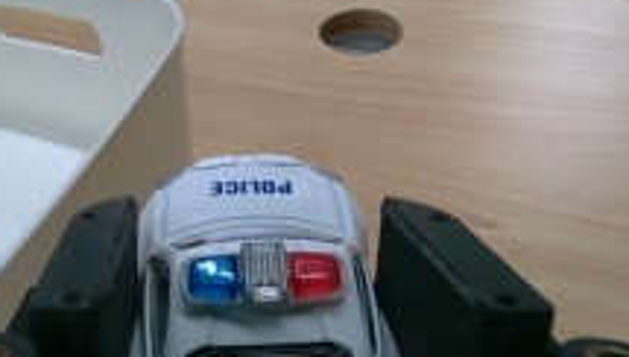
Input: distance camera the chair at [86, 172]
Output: No chair in view, so I can't say.
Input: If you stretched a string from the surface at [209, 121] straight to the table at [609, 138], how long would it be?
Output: That's roughly 19.8 cm.
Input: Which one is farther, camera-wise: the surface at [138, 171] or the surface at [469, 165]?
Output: The surface at [469, 165] is further.
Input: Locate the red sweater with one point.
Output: There isn't a red sweater in this view.
